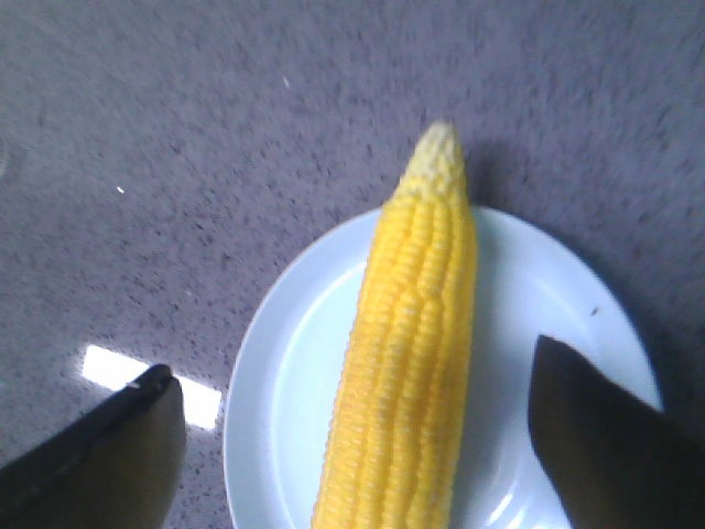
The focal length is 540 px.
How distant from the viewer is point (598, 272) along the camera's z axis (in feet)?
0.679

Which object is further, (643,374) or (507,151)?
(507,151)

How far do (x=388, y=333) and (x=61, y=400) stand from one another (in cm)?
25.7

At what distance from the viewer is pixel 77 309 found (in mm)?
361

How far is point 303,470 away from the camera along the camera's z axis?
24.6 centimetres

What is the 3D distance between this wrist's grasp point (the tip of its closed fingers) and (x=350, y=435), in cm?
7.9

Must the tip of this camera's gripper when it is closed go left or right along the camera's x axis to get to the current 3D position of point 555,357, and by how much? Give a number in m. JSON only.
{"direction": "right", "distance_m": 0.038}

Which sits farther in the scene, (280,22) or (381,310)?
(280,22)

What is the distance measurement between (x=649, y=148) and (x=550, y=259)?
60 millimetres

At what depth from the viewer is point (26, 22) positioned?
51.4cm

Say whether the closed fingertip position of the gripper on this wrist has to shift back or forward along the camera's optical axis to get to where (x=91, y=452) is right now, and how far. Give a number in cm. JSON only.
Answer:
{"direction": "back", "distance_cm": 3.5}

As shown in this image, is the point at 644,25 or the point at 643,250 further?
the point at 644,25

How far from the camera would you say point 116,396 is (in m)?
0.099

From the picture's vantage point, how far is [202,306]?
1.005ft

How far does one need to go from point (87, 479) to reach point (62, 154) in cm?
40.5

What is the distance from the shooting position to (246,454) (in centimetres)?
25.1

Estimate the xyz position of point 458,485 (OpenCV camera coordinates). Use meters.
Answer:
(0.042, 0.090, 0.211)

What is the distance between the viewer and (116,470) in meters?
0.088

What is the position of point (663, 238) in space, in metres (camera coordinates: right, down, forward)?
(0.114, -0.005, 0.199)

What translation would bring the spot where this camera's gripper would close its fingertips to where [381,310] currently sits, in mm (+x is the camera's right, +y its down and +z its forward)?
(9, -11, 77)

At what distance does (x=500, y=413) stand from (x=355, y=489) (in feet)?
0.214

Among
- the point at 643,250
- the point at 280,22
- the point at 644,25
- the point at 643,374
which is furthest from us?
the point at 280,22

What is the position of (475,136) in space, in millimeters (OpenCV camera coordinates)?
(58, -53, 249)

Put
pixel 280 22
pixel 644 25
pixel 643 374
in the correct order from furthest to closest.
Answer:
1. pixel 280 22
2. pixel 644 25
3. pixel 643 374

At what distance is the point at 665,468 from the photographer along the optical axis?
72mm

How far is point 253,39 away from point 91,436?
0.306 m

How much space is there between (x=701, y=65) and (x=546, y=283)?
0.335 ft
